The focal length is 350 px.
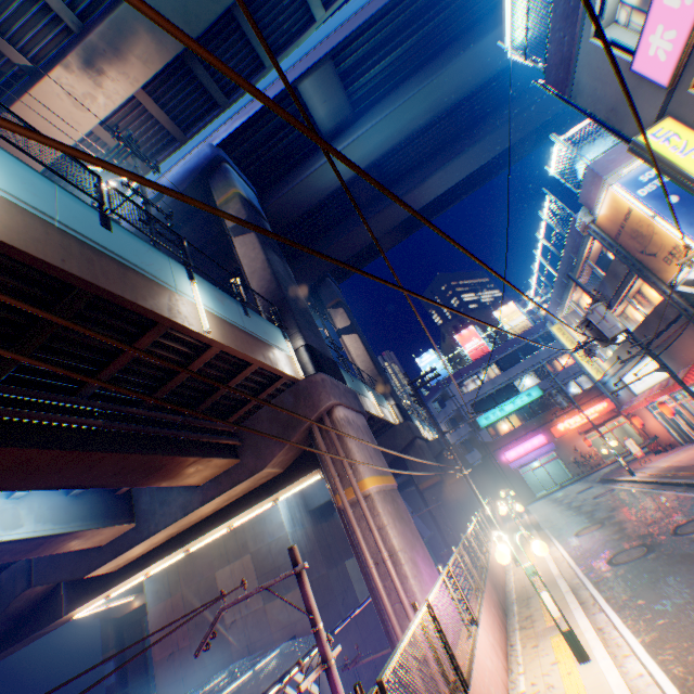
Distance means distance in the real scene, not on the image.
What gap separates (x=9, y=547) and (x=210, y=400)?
759 cm

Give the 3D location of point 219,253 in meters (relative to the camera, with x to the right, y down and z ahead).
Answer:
(-9.25, -6.81, 25.20)

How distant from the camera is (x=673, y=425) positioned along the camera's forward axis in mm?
22500

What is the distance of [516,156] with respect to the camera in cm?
3200

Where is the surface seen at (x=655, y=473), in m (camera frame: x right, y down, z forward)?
(16.48, 6.75, 18.53)

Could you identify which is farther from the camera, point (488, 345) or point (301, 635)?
point (488, 345)

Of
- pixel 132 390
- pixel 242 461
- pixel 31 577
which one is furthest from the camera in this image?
pixel 31 577

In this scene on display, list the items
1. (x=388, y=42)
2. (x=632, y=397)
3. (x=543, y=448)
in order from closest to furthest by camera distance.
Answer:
1. (x=388, y=42)
2. (x=632, y=397)
3. (x=543, y=448)

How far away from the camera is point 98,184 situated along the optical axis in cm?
861

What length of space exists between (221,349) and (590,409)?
40432mm

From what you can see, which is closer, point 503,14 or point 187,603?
point 503,14

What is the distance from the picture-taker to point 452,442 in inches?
1700

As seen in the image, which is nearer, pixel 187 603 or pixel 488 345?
pixel 187 603

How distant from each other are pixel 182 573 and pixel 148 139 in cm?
2729

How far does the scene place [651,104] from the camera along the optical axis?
8.62m

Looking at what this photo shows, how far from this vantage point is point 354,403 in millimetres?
14773

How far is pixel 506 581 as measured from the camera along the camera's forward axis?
13.2 meters

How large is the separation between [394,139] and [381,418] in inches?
742

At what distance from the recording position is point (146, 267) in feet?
27.5

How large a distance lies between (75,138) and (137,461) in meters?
15.3

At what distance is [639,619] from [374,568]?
6.26 metres

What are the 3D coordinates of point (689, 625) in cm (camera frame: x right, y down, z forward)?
(625, 508, 634)

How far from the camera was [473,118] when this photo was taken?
88.4 feet
